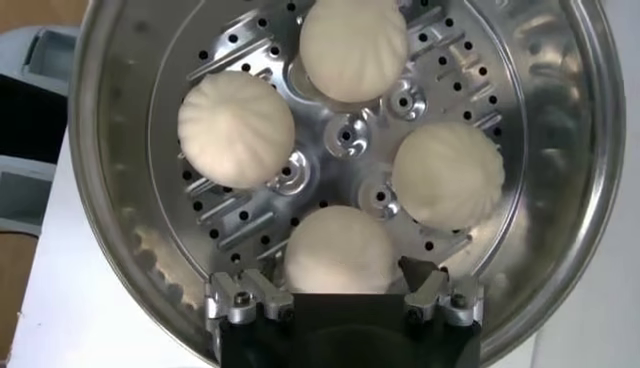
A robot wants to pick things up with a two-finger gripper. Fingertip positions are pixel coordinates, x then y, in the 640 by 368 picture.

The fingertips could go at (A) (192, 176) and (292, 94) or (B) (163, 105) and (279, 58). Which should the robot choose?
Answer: A

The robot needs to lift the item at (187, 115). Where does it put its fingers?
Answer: [[195, 180], [286, 87]]

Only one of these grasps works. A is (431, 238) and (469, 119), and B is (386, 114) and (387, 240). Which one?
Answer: A

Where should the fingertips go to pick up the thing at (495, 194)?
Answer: [[435, 112], [449, 240]]

